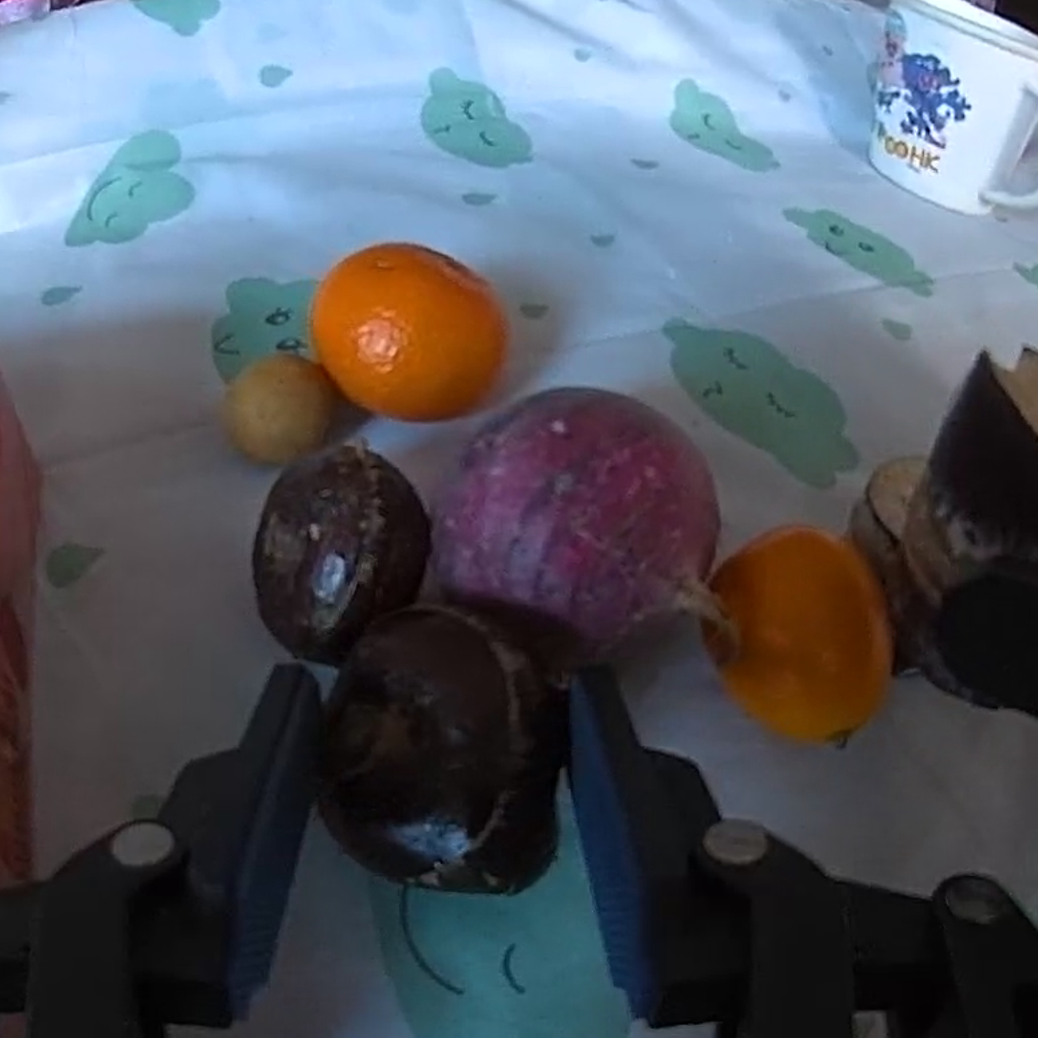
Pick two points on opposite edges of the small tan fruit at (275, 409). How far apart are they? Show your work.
True size ≈ 2.6 cm
Opposite edges: (228, 434), (331, 382)
Size in pixels = √((331 − 228)² + (434 − 382)²) = 115 px
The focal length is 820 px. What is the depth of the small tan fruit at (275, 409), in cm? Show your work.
Distance from the camera = focal length × true size / size in pixels = 820 × 2.6 / 115 = 18.5 cm
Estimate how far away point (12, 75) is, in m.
0.281
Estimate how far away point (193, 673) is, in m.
0.149
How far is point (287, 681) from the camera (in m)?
0.110
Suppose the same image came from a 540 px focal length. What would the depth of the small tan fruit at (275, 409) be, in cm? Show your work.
Distance from the camera = focal length × true size / size in pixels = 540 × 2.6 / 115 = 12.2 cm
